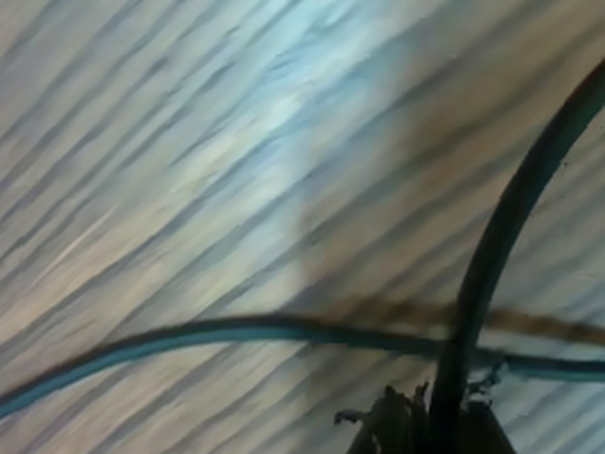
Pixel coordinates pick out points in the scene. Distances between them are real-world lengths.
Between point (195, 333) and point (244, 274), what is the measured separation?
15mm

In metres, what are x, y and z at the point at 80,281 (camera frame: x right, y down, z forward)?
(-0.041, 0.010, 0.152)

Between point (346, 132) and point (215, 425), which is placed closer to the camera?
point (346, 132)

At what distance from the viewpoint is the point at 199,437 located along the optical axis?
15.6 cm

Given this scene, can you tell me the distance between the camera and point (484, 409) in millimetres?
86

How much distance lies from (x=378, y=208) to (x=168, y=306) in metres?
0.045

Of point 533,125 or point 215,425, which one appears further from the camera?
point 215,425

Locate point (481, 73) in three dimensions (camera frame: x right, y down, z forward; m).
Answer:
(0.032, -0.027, 0.127)

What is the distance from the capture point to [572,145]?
0.126 metres

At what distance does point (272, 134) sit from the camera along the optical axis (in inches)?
5.40

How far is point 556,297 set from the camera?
0.441 feet

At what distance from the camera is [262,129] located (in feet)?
0.451

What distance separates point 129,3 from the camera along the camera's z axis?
13.6 cm

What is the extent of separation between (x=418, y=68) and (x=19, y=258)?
0.084 meters

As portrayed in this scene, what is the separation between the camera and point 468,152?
13.1cm

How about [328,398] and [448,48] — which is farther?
[328,398]

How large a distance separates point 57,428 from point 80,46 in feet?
0.249

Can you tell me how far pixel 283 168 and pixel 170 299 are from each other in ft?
0.112

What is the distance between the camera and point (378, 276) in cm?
14.0

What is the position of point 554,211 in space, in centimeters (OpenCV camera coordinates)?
(4.7, -0.3, 13.0)

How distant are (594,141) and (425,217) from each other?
34 millimetres
